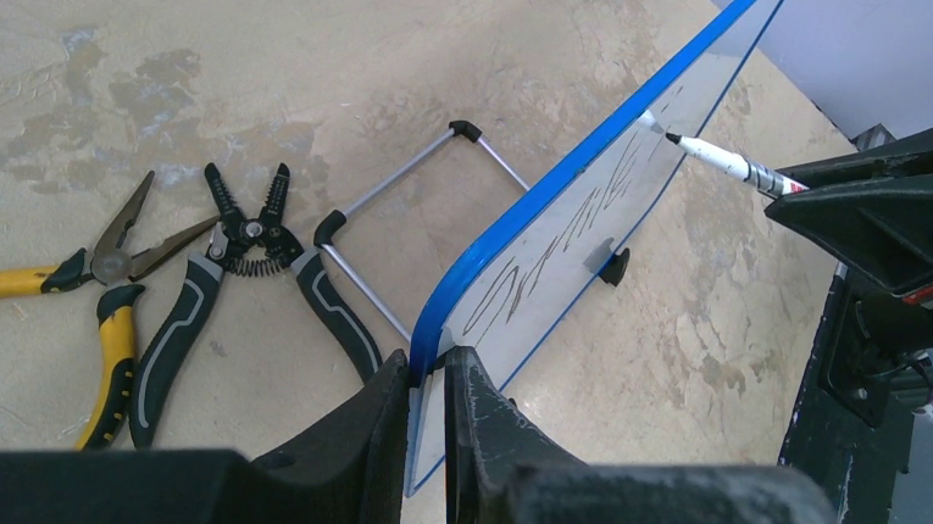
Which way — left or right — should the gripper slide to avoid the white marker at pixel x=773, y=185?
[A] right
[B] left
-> [B]
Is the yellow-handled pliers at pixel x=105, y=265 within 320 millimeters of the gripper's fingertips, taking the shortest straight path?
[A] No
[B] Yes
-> [B]
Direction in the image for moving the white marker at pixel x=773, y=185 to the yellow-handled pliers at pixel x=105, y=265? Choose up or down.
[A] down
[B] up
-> [A]
